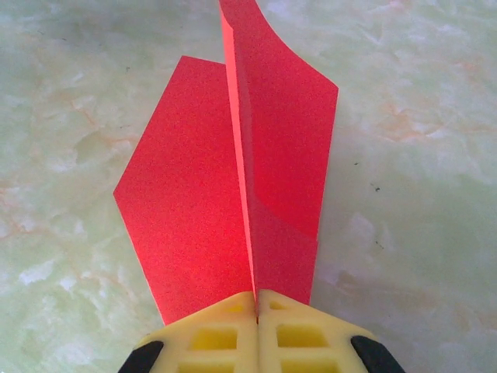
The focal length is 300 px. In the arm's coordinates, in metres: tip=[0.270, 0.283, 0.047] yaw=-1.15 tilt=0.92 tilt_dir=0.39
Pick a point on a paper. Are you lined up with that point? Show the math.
Paper: pixel (221, 183)
Going straight down, the gripper lands at: (253, 315)
Offset right in the picture ≈ -0.015 m
Offset up in the picture ≈ 0.060 m
Picture right, in the arm's axes = (cos(yaw), sin(yaw)) = (cos(-1.15), sin(-1.15)) = (0.408, -0.913)
Picture up, in the arm's axes = (-sin(yaw), cos(yaw)) = (0.913, 0.408)
Move = offset right · picture right + offset up · picture up = -0.015 · (0.408, -0.913) + 0.060 · (0.913, 0.408) = (0.049, 0.038) m
Goal = tip + move = (0.270, 0.283) + (0.049, 0.038) = (0.319, 0.321) m
Length of the move = √(0.049² + 0.038²) = 0.062 m
Lined up (within 0.02 m)? 0.062 ≥ 0.02, so no
